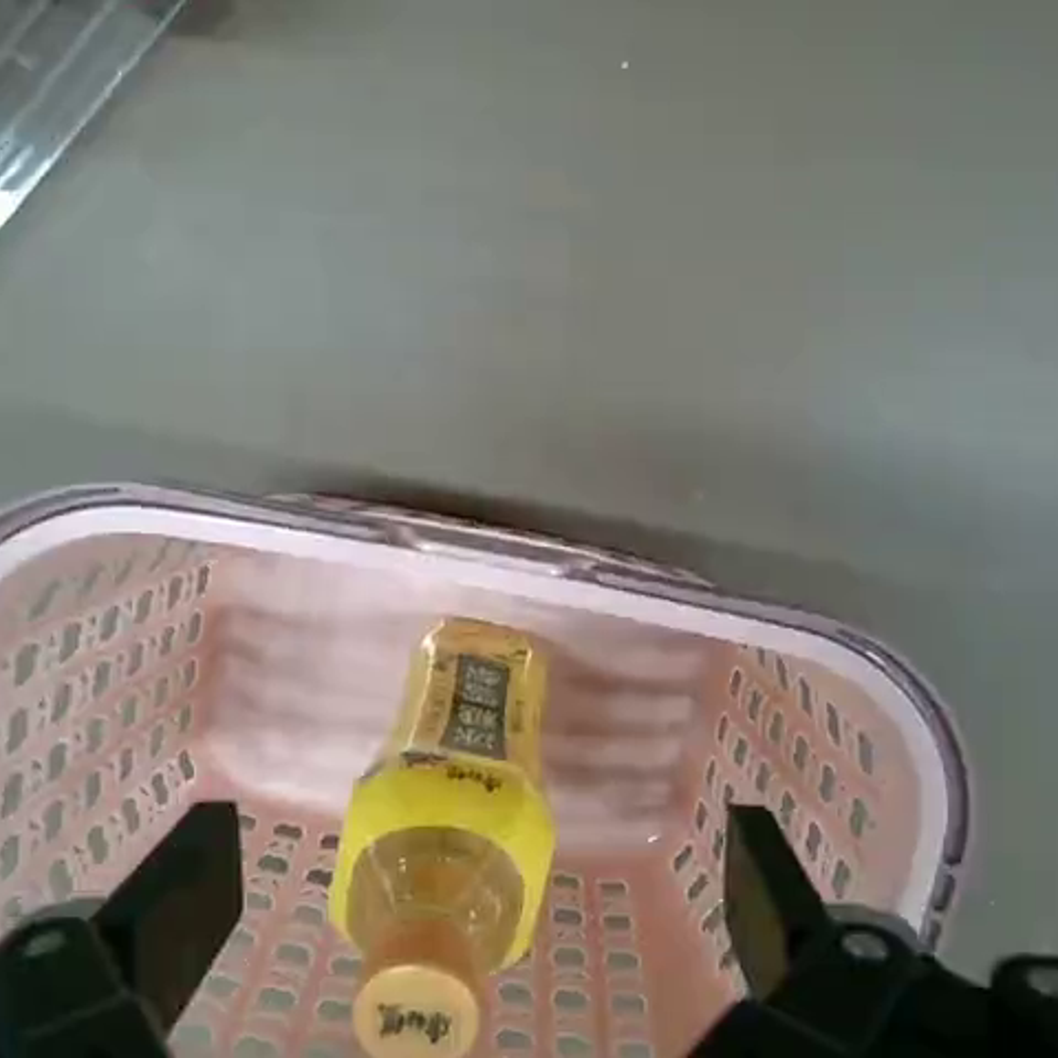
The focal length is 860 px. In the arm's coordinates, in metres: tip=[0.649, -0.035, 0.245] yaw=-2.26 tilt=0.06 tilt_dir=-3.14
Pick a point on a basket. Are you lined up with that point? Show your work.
Basket: at (124, 655)
Where the gripper would land: (504, 559)
Error right in the image ~ -0.141 m
Error up in the image ~ -0.020 m
Image right, in the arm's axes = (cos(yaw), sin(yaw)) = (cos(-2.26), sin(-2.26)) = (-0.636, -0.772)
Image up, in the arm's axes = (-sin(yaw), cos(yaw)) = (0.772, -0.636)
Move = error right * image right + error up * image up = -0.141 * (-0.636, -0.772) + (-0.020) * (0.772, -0.636) = (0.074, 0.122) m
Goal = tip + move = (0.649, -0.035) + (0.074, 0.122) = (0.723, 0.087) m
Distance to move = sqrt(0.074**2 + 0.122**2) = 0.143 m
Lined up (within 0.02 m)? 0.143 >= 0.02, so no
